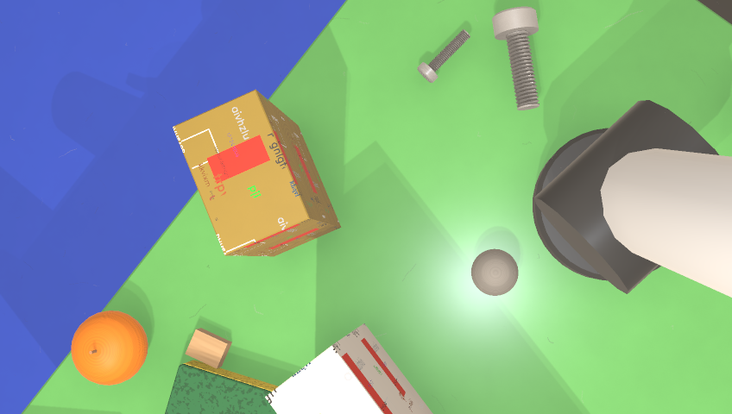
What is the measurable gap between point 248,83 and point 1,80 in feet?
1.551

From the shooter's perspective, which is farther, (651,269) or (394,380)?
(394,380)

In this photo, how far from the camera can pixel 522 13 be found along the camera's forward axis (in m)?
0.723

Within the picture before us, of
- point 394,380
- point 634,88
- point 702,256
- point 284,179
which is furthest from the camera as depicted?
point 634,88

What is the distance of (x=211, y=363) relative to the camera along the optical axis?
2.473 ft

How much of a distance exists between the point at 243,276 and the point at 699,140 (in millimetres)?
401

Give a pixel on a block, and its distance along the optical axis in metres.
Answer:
(208, 348), 0.755 metres

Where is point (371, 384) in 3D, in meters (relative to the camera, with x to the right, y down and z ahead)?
(0.004, 0.122, 0.589)

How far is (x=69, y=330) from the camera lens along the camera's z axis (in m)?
1.564

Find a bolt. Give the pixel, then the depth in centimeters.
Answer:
[442, 57], 75.1 centimeters

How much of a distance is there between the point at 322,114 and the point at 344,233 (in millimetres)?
110

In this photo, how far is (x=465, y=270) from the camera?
752 mm

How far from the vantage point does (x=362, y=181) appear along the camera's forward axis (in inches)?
30.16

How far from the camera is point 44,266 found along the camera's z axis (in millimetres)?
1576

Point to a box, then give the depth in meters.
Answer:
(255, 177), 0.606 meters

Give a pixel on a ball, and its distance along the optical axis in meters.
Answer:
[495, 272], 0.709 meters

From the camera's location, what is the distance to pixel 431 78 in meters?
0.749

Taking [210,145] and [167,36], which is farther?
[167,36]

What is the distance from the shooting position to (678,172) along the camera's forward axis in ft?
1.623

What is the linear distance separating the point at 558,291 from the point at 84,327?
1.342 ft

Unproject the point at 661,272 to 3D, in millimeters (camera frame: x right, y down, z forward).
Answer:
(253, 56, 734)
